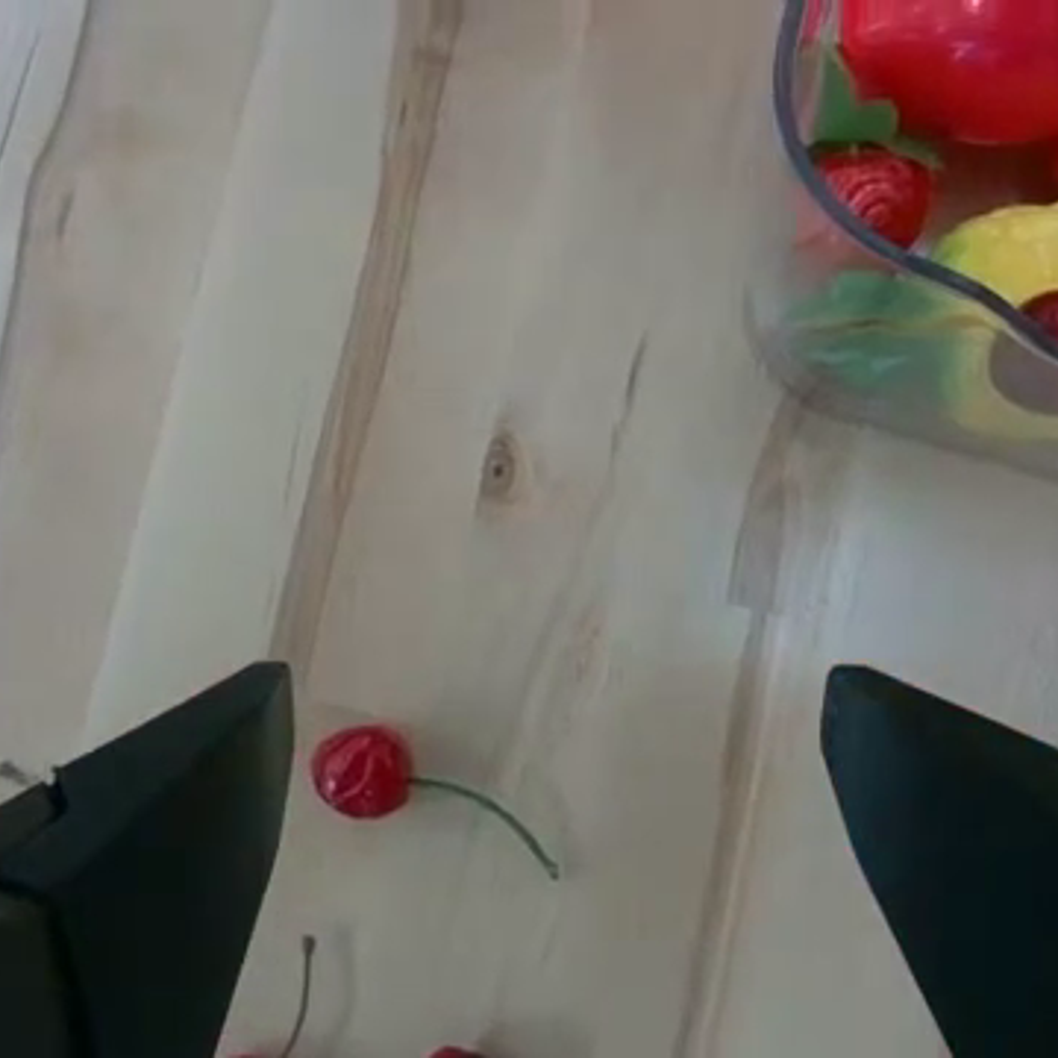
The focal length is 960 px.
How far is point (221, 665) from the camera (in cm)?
24.5
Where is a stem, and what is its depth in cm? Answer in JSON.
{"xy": [430, 783], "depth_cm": 23.5}
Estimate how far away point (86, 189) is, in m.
0.265
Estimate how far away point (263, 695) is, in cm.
9.5
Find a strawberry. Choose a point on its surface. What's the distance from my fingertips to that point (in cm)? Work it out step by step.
Where the fingertips would meet: at (563, 704), depth ~ 11.0 cm
Strawberry: at (874, 177), depth ~ 20.3 cm
Forward = object depth - fingertip depth = 20.3 - 11.0 = 9.3 cm
Right of the fingertips ~ 7.6 cm
Down from the fingertips ~ -9.7 cm
Distance = sqrt(forward**2 + right**2 + down**2) = sqrt(9.3**2 + 7.6**2 + (-9.7)**2) = 15.4 cm
